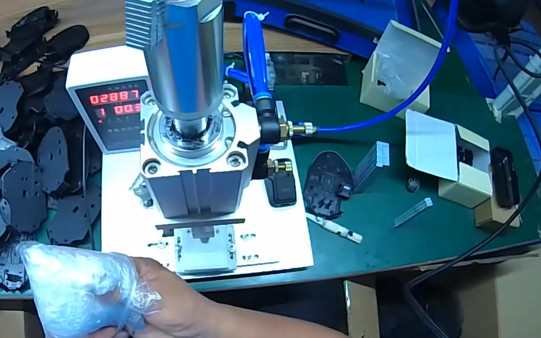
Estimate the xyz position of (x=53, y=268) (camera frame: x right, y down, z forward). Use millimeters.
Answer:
(-174, 78, 241)

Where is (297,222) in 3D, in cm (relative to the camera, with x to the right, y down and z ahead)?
(4.1, 7.8, 51.9)

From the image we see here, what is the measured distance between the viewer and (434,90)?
74.2 centimetres

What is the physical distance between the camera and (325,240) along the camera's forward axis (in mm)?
540

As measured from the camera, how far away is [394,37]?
59.1 centimetres

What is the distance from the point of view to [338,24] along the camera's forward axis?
24.84 inches

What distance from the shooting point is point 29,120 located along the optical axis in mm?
523

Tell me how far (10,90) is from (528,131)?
1211mm

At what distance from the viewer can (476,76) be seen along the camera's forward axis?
2.670 feet

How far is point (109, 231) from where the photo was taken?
0.476 meters

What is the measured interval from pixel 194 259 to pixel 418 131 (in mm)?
433

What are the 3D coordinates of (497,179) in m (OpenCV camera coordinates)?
(0.438, 0.003, 0.580)

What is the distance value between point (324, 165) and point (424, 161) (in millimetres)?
175

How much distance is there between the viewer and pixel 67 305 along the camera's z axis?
244 mm

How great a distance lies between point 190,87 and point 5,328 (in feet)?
2.228

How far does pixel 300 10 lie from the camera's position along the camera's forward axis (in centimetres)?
62.1
